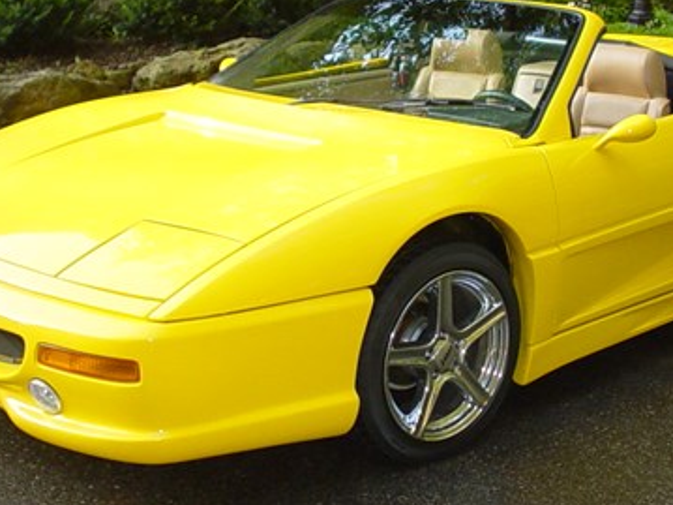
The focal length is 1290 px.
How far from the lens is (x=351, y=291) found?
3.36 m

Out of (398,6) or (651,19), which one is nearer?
(398,6)

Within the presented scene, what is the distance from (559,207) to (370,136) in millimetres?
624

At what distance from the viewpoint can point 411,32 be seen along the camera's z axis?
4.63 meters

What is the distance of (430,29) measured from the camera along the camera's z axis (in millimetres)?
4586

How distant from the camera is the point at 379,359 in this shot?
3.46m

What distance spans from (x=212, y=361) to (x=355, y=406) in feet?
1.55

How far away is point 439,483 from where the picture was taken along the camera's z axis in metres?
3.64

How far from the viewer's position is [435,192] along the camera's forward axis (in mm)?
3595

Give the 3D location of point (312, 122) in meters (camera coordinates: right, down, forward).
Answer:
(-0.08, -0.42, 4.18)

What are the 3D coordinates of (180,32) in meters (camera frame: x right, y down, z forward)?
(-1.18, -1.67, 9.79)

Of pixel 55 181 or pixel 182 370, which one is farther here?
pixel 55 181

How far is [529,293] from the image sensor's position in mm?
3871

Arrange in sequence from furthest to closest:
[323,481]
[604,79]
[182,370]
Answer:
[604,79], [323,481], [182,370]

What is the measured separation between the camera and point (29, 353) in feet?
10.4

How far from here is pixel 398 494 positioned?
3.56 meters

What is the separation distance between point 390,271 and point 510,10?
1393 mm

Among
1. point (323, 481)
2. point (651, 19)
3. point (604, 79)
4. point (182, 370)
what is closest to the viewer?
point (182, 370)

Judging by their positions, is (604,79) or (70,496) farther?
(604,79)

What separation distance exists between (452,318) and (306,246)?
0.64 m

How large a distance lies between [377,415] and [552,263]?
789 mm

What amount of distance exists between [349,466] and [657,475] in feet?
2.90

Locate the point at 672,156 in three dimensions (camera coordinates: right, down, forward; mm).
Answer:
(1147, -326, 4367)
